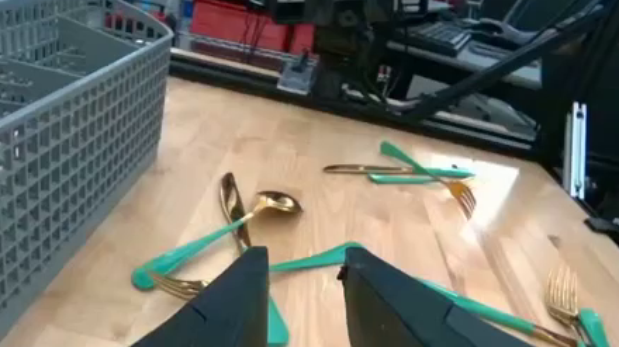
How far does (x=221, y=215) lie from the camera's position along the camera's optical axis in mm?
414

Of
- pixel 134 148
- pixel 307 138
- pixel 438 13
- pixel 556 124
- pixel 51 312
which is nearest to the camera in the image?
pixel 51 312

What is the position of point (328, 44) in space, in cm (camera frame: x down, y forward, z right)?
(-20.0, 71.8, 2.7)

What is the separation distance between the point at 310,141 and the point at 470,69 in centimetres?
64.0

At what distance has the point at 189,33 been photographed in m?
2.65

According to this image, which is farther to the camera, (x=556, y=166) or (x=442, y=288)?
(x=556, y=166)

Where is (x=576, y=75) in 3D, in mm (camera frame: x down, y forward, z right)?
(-143, 702, 387)

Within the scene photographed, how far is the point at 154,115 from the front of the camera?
0.42 metres

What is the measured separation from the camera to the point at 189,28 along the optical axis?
2.66m

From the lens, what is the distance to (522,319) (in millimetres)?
388

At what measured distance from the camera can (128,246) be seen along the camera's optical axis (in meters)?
0.34

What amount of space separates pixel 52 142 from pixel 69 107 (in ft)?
0.08

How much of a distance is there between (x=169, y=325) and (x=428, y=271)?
37.8cm

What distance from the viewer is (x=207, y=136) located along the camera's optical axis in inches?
22.03

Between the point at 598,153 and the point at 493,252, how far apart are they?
1.498 feet

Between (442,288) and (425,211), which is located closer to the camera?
(442,288)

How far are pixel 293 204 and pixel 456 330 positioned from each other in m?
0.38

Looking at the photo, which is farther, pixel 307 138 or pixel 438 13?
pixel 438 13

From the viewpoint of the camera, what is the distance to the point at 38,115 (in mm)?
226

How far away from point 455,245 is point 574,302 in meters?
0.11

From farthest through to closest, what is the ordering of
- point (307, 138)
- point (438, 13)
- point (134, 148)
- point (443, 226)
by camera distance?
point (438, 13) → point (307, 138) → point (443, 226) → point (134, 148)

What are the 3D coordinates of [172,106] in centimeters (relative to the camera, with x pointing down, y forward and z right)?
(-9.4, 62.2, -19.1)

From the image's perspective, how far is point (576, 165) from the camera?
685mm
